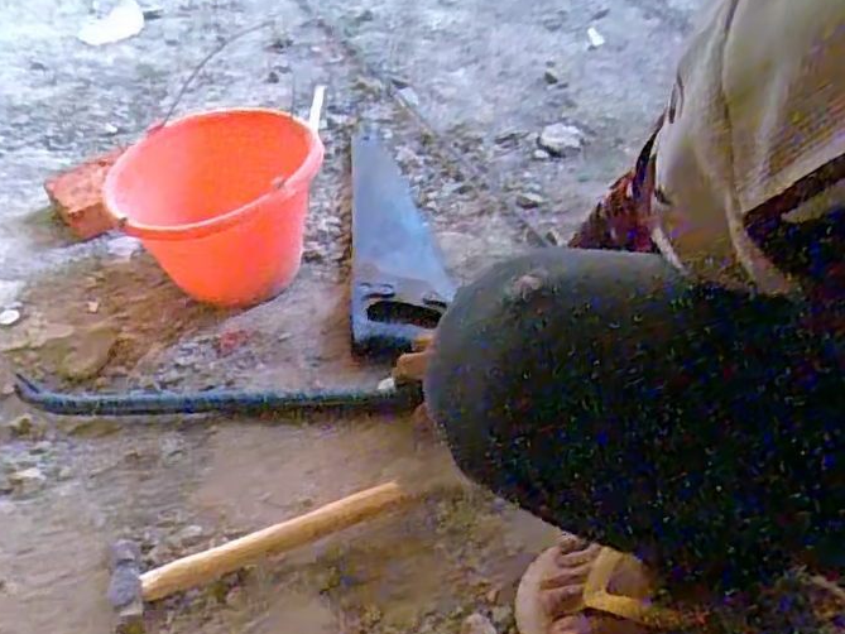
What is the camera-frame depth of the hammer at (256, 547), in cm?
65.5
